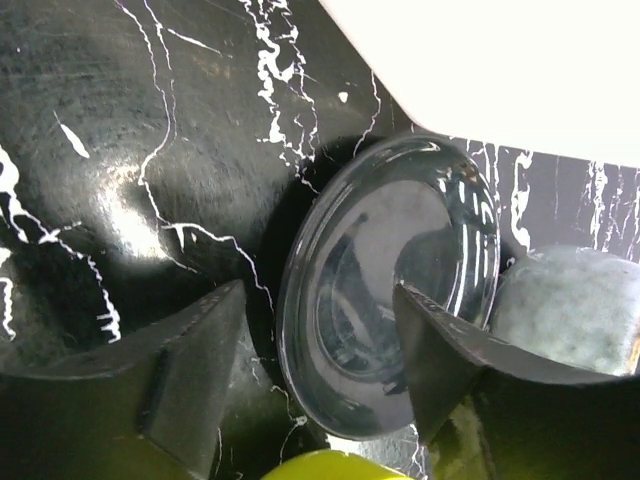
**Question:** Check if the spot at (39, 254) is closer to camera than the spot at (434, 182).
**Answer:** yes

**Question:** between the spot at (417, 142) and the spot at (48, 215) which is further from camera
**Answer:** I think the spot at (417, 142).

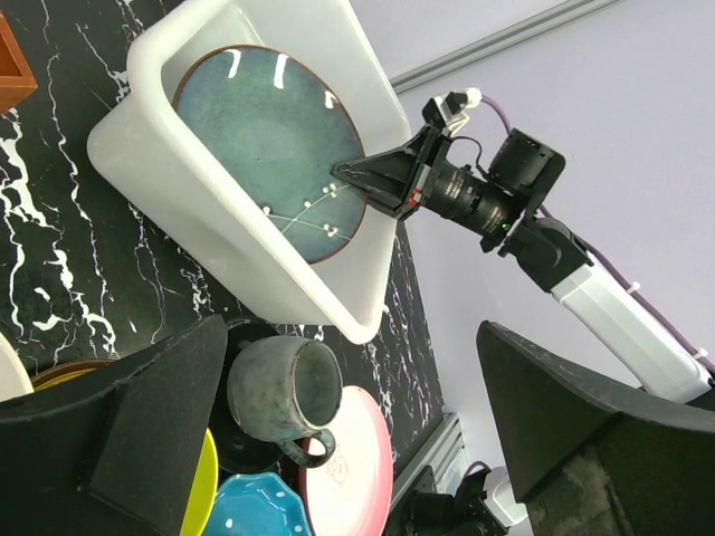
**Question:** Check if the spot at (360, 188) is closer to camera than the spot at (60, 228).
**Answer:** no

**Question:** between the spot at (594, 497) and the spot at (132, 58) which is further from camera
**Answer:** I think the spot at (132, 58).

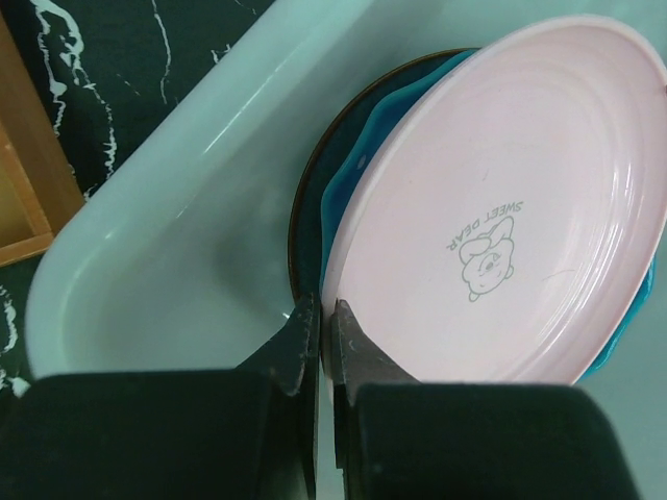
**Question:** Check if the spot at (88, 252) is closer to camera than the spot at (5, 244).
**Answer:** yes

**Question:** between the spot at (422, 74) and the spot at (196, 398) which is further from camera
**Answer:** I think the spot at (422, 74).

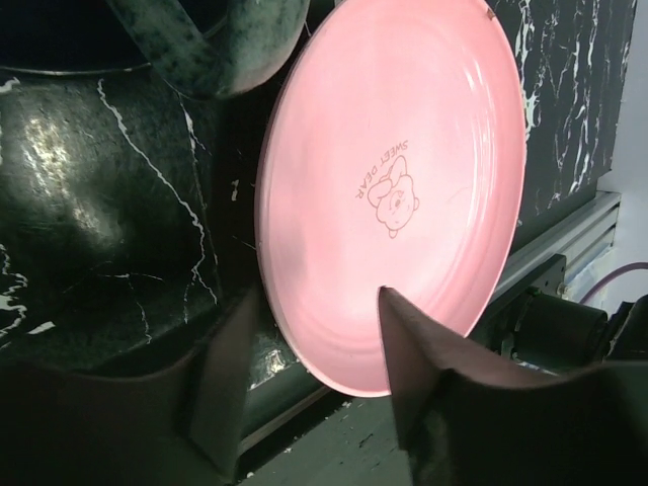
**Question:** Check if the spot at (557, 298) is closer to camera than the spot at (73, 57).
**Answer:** no

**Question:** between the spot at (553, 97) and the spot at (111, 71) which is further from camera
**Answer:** I think the spot at (553, 97).

